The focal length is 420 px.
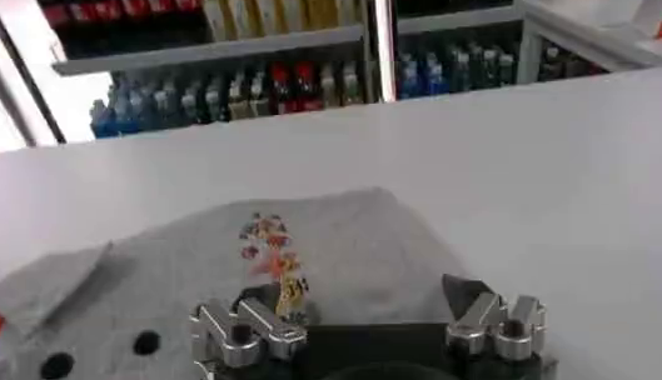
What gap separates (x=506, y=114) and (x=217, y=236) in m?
0.342

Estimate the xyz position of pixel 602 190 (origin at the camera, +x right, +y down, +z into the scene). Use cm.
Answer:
(22.0, 0.0, 32.2)

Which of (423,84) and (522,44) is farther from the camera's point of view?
(423,84)

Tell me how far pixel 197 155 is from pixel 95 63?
37.82 inches

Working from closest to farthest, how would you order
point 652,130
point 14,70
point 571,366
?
point 571,366 < point 652,130 < point 14,70

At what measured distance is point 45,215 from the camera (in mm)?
397

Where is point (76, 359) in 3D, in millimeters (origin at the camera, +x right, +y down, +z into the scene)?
(-134, 90, 222)

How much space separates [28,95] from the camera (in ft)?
6.493

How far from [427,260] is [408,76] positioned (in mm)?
1075

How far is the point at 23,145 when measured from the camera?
211.3 cm

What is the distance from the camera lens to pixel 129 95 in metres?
1.434

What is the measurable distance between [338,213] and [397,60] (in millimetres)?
1005

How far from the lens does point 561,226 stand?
0.293m

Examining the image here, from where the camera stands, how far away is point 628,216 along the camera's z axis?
29.2 cm

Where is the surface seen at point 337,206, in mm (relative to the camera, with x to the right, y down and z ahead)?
(5, 12, 304)

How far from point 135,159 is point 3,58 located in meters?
1.930

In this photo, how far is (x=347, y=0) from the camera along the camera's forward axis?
1.155 meters

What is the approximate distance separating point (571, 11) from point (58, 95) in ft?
6.866

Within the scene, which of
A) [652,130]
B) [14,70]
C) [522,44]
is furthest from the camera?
[14,70]

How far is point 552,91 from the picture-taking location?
1.612 ft

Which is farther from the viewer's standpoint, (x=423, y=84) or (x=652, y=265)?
(x=423, y=84)

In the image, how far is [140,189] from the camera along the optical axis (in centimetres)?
41.7

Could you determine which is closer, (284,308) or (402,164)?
(284,308)
